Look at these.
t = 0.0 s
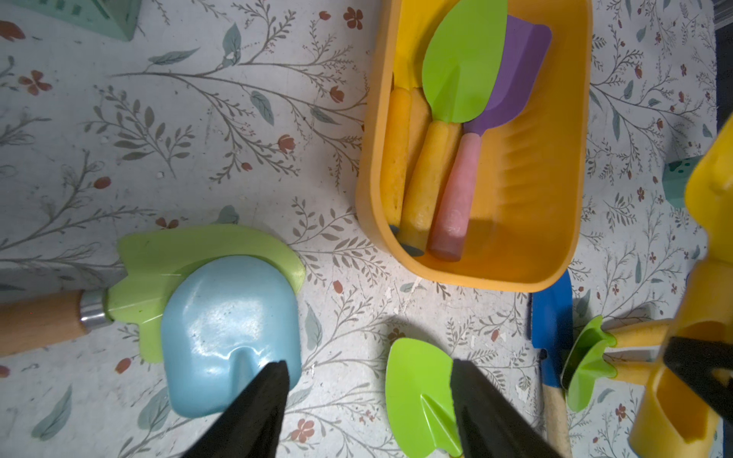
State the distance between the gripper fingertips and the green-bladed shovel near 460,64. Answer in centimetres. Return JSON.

{"value_cm": 22.2}

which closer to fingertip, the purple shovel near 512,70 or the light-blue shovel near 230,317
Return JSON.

{"value": "light-blue shovel"}

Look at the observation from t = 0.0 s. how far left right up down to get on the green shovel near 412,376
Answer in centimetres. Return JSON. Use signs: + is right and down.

{"right_cm": 3.7, "down_cm": 9.6}

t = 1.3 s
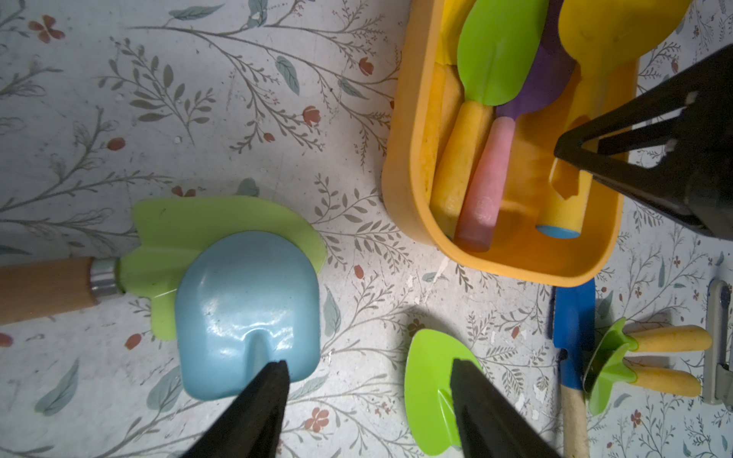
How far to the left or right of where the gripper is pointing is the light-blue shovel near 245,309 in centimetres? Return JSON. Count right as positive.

{"right_cm": -6.7}

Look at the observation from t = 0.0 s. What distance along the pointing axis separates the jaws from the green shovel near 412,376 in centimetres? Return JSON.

{"value_cm": 6.6}

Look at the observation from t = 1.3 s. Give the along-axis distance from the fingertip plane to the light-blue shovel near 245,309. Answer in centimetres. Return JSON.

{"value_cm": 4.7}

